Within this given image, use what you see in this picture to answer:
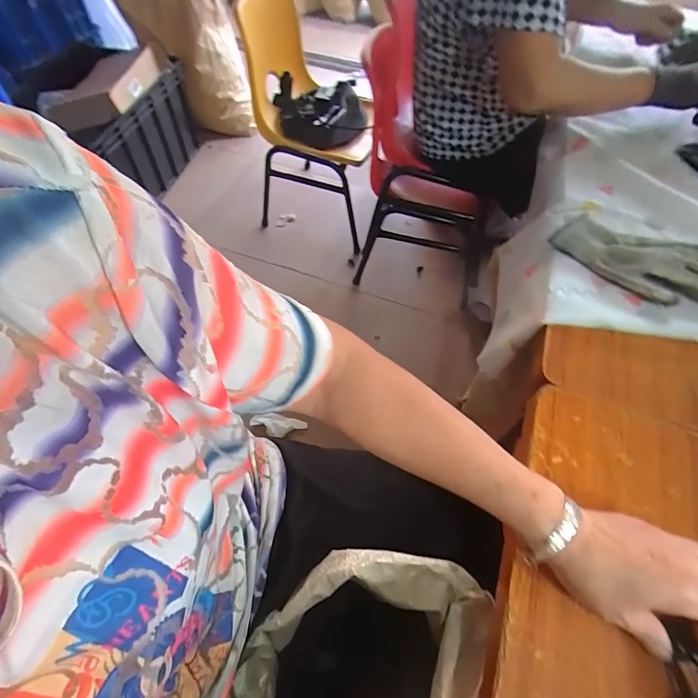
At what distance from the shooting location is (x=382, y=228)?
1.07 m

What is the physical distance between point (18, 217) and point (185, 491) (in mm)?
177

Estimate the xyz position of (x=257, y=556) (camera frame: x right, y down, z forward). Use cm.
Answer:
(-9.5, 21.5, 41.7)

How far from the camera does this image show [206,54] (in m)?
1.39

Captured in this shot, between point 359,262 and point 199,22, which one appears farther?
point 199,22

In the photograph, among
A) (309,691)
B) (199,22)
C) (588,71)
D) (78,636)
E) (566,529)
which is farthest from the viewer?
(199,22)

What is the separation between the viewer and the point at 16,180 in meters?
0.14

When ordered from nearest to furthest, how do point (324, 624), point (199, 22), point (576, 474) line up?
point (576, 474)
point (324, 624)
point (199, 22)

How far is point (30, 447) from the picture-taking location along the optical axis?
6.57 inches

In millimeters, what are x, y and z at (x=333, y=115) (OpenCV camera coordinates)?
(-43, -662, 1138)

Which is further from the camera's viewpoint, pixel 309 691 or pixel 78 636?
pixel 309 691

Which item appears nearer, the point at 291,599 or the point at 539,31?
the point at 291,599

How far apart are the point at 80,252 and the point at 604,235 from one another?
590 millimetres

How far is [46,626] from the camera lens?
19.3 cm

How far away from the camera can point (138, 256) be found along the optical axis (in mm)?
182

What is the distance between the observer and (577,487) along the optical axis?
0.38m

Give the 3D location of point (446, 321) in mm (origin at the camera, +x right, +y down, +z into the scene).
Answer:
(295, -82, 1212)

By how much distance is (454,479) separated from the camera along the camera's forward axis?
324 mm

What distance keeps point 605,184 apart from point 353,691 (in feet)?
2.48

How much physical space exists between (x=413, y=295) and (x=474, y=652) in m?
0.95

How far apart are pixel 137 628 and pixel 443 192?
3.124 feet

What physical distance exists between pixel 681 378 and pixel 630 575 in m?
0.27

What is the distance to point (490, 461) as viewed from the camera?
0.32 meters
